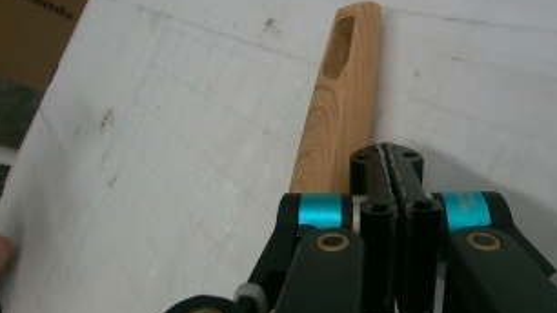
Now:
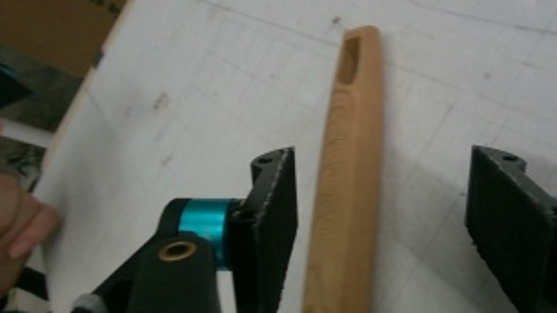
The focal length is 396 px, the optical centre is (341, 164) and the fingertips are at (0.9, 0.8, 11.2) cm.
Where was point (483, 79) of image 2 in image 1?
[413, 78]
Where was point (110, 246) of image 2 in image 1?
[60, 275]
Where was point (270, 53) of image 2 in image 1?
[208, 62]
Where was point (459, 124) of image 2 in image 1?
[390, 130]
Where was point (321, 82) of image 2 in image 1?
[255, 91]
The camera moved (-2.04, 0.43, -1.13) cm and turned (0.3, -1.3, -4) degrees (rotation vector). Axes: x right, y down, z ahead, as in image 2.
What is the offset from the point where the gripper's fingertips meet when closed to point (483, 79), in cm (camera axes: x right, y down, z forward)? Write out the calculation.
In image 1: (413, 78)
Lens distortion: small
Without the rotation = (413, 78) rotated by (-0.3, 1.3, 4) degrees = (428, 85)
Disparity in x = 428 − 483 = -55 px
Pixels from centre = 428 − 341 = 87 px
Depth = (focal length × move right − pixels from centre × move ahead) / disparity = (396 × (-2.04) − 87 × (-1.13)) / (-55) = (-807.84 − (-98.31)) / (-55) = -709.53 / (-55) = 12.9 cm
Right of the camera = (x − centre x) × depth / focal length = (483 − 341) × 12.9 / 396 = 4.6 cm
Down from the camera = (y − centre y) × depth / focal length = (79 − 164) × 12.9 / 396 = -2.8 cm
From the fingertips = (right, down, depth) − fingertips = (4.6, -2.8, 12.9) − (0.9, 0.8, 11.2) = (3.7, -3.6, 1.7) cm
If I closed now, would that point be between the fingertips? no
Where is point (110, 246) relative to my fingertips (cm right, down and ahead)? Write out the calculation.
In image 1: (60, 275)
Lens distortion: small
Without the rotation = (60, 275) rotated by (-0.3, 1.3, 4) degrees = (66, 256)
Disparity in x = 66 − 110 = -44 px
Pixels from centre = 66 − 341 = -275 px
Depth = (focal length × move right − pixels from centre × move ahead) / disparity = (396 × (-2.04) − (-275) × (-1.13)) / (-44) = (-807.84 − 310.75) / (-44) = -1118.59 / (-44) = 25.4 cm
Right of the camera ≈ -14.9 cm
Down from the camera ≈ 5.4 cm
From the fingertips = (right, down, depth) − fingertips = (-14.9, 5.4, 25.4) − (0.9, 0.8, 11.2) = (-15.8, 4.6, 14.2) cm
If I closed now, would that point be between the fingertips? no
